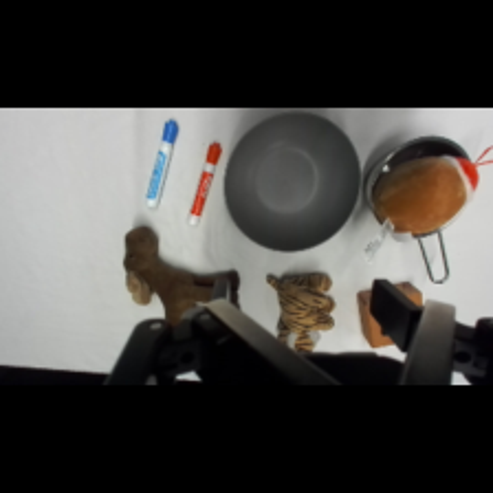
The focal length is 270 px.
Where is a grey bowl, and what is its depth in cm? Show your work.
Location: (293, 179)
Edges: (231, 213), (353, 152)
Size in pixels = √((353 - 231)² + (213 - 152)²) = 136 px
Real size ≈ 17.9 cm
Distance from the camera = focal length × real size / size in pixels = 270 × 17.9 / 136 = 35.5 cm
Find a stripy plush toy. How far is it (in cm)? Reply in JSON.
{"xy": [300, 304], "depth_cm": 39.7}
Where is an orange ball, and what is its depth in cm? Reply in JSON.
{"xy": [428, 194], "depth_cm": 30.7}
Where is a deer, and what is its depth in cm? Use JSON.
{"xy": [166, 280], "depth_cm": 40.4}
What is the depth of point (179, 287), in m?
0.399
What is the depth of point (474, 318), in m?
0.480
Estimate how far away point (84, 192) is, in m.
0.404
